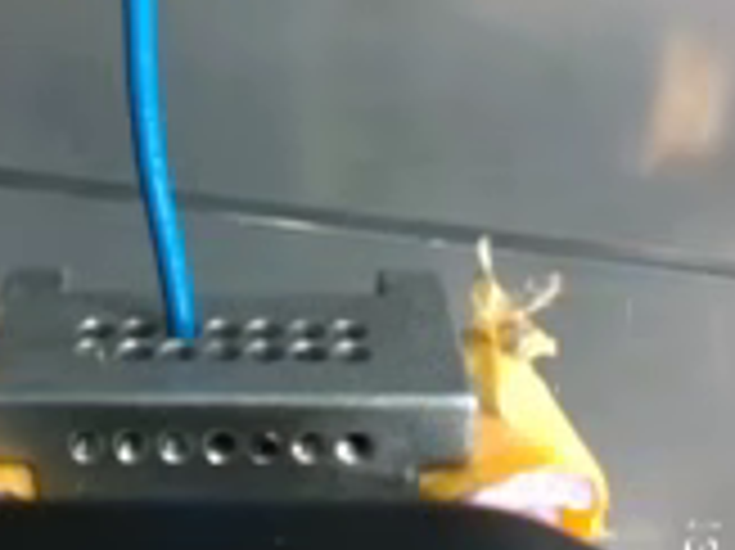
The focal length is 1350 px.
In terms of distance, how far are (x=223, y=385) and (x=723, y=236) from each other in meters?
0.163

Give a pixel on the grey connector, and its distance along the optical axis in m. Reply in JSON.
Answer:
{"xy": [223, 385], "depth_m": 0.116}

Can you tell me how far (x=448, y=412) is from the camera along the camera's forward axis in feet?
0.380

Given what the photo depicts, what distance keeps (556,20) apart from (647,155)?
0.030 meters

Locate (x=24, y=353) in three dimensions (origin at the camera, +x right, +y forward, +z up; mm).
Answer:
(-31, 119, -7)

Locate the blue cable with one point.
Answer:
(146, 20)

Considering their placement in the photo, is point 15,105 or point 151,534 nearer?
point 151,534

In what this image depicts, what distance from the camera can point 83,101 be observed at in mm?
282

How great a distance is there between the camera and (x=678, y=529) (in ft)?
0.906

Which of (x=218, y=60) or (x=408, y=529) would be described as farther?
(x=218, y=60)

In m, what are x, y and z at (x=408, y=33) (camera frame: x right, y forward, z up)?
(0.008, 0.262, 0.046)

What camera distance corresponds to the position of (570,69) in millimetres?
257

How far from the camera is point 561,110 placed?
0.259 m

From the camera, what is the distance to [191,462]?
0.116 metres

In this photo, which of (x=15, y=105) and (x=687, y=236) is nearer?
(x=687, y=236)

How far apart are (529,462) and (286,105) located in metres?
0.165

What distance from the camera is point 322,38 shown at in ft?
0.872

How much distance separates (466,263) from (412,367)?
0.506 ft

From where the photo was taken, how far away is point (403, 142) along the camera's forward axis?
0.880ft
